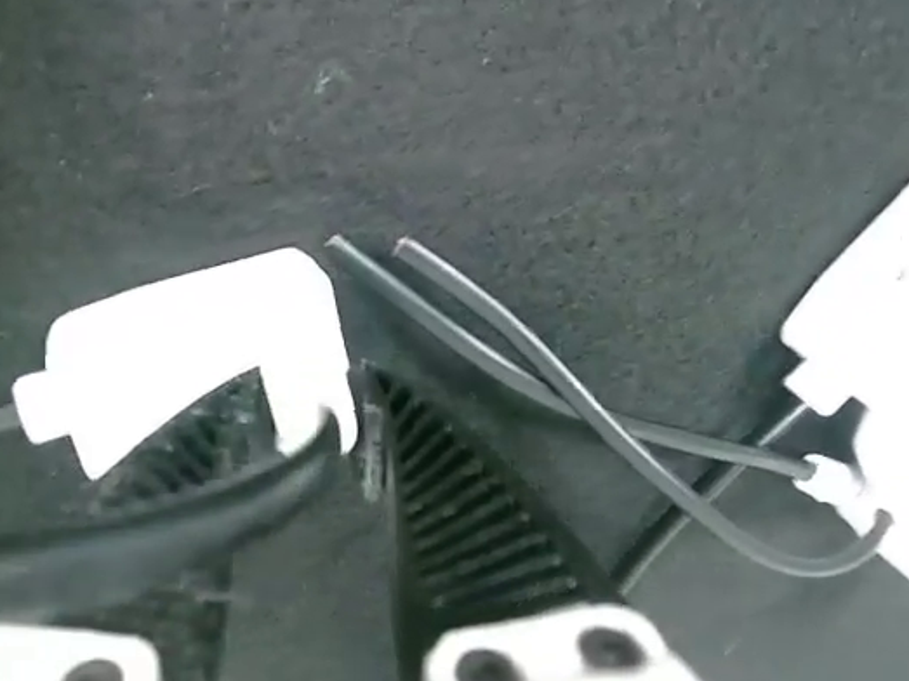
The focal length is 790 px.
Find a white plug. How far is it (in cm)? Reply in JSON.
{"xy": [190, 337], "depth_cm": 12.9}
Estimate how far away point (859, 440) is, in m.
0.166
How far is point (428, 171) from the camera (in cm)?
13.3
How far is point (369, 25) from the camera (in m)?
0.123
